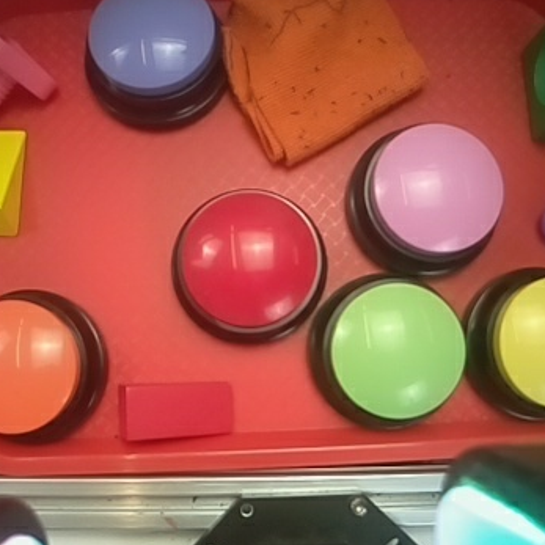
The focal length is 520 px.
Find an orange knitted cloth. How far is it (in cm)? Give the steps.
Pixel: (319, 54)
Opposite edges: (235, 95), (390, 4)
Size in pixels = √((390 - 235)² + (95 - 4)²) = 180 px
True size ≈ 10.4 cm
Depth = focal length × true size / size in pixels = 520 × 10.4 / 180 = 30.0 cm
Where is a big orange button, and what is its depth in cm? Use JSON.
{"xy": [18, 366], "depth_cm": 27.3}
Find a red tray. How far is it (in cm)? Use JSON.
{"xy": [115, 214], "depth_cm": 30.5}
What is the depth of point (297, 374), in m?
0.300
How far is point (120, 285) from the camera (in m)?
0.303
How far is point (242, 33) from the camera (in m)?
0.285
